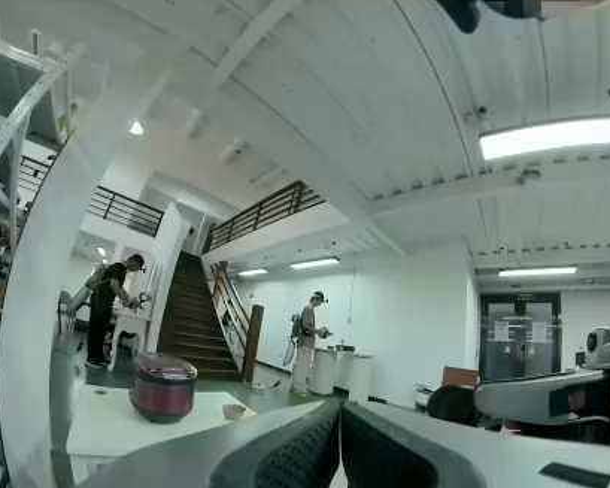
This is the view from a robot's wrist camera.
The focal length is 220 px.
Input: How far apart are the surface at [524, 251] and the surface at [418, 364] in real space, point to point? [cm]
Output: 260
Input: Tell which is farther away: the surface at [184, 141] or the surface at [194, 351].
Output: surface at [184, 141]
Input: How far is the surface at [184, 141] from the surface at [217, 336]? [cm]
Output: 668
